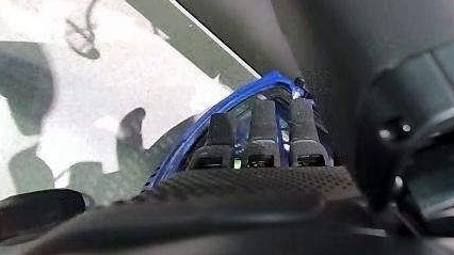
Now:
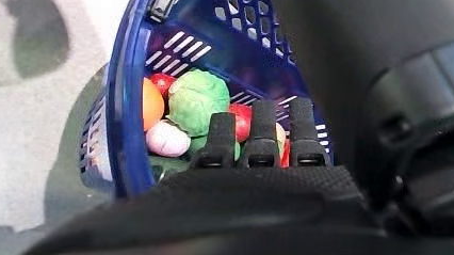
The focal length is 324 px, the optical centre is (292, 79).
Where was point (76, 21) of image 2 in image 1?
[152, 134]
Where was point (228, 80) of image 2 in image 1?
hidden
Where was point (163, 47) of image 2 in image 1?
hidden
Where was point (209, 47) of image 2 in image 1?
hidden
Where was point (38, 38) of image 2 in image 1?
[123, 154]
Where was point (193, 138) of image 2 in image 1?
out of view
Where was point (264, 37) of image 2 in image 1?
hidden
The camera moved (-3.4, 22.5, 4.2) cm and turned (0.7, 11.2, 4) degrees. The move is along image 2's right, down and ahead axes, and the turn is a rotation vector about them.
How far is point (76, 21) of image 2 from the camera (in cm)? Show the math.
Same point in image 1: (152, 134)
Lens distortion: small
Without the rotation = (152, 134) rotated by (-0.7, -11.2, -4) degrees = (73, 158)
Shift in y = 158 - 21 = 137 px
Pixels from centre = 158 - 79 = 79 px
Depth = (focal length · move down - pixels from centre · move ahead) / shift = (324 · 22.5 - 79 · 4.2) / 137 = (7290 - 331.8) / 137 = 6958.2 / 137 = 50.8 cm
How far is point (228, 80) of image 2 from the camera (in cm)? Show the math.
Same point in image 1: hidden, so can't triangulate
Depth by eye ≈ 52.9 cm
